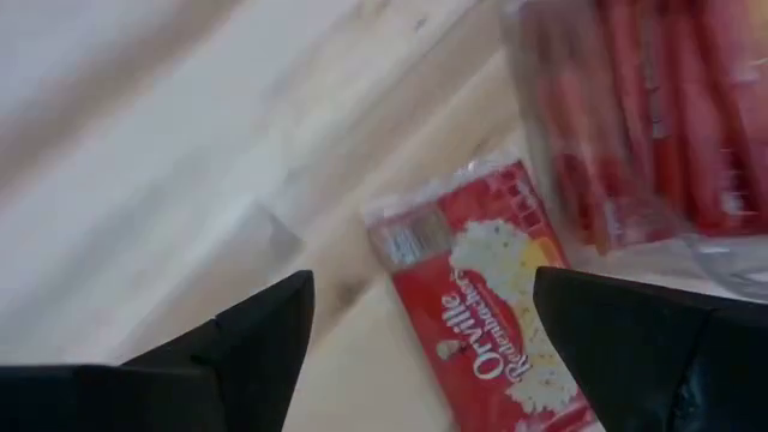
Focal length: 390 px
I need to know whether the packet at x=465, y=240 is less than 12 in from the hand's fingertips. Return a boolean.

true

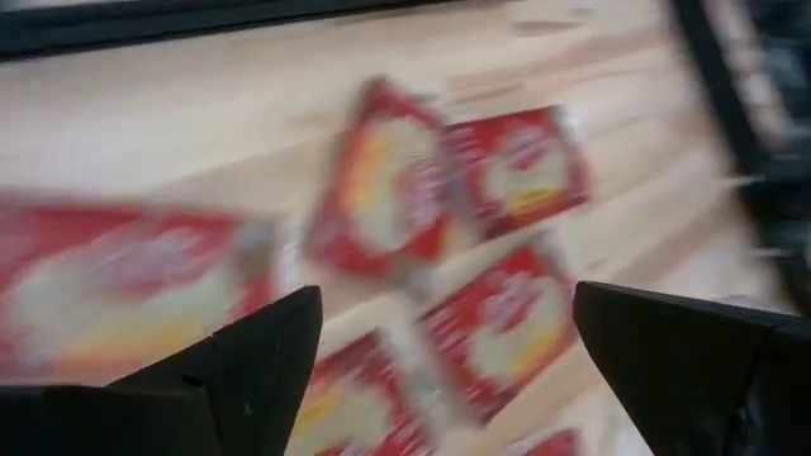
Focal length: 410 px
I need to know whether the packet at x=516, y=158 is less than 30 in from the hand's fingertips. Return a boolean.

true

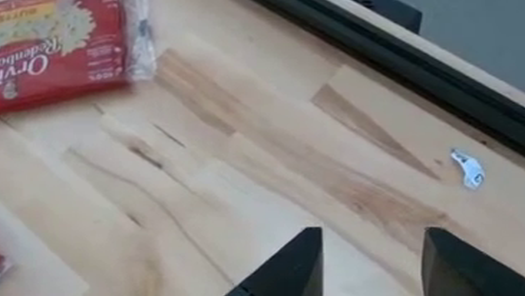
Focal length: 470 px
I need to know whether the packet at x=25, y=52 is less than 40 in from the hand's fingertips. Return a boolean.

true

